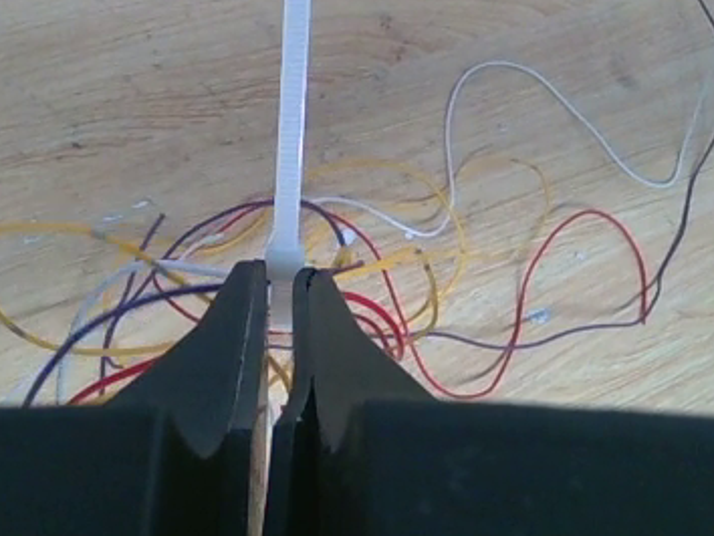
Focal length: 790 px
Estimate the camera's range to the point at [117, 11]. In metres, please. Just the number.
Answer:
0.384
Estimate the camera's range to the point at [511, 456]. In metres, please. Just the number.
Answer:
0.034
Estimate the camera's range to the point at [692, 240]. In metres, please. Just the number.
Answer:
0.501
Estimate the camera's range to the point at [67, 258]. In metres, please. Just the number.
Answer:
0.352
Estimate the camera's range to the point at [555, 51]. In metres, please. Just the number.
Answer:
0.491
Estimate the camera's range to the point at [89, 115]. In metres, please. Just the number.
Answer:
0.368
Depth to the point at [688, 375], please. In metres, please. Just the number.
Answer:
0.478
